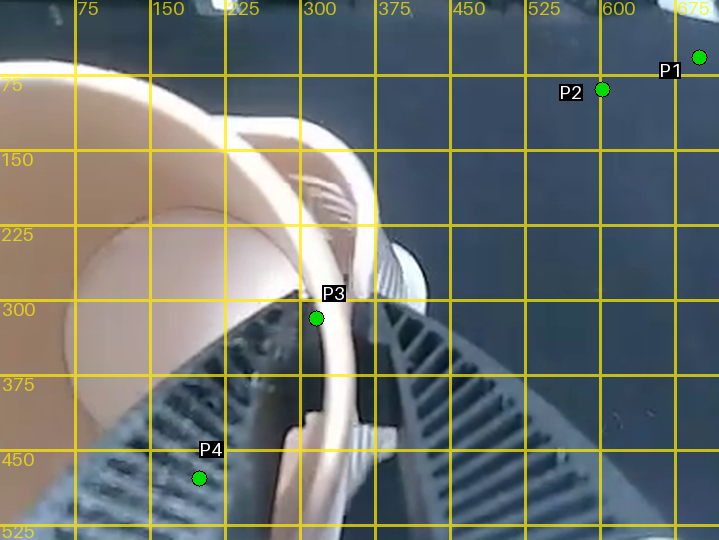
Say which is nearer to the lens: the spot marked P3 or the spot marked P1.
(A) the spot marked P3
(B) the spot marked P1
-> A
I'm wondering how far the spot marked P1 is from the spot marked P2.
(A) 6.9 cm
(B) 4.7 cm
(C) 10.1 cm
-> B
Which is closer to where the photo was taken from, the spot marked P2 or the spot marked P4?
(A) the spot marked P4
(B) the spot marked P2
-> A
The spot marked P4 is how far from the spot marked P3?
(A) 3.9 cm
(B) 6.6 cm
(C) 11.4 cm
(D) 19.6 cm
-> A
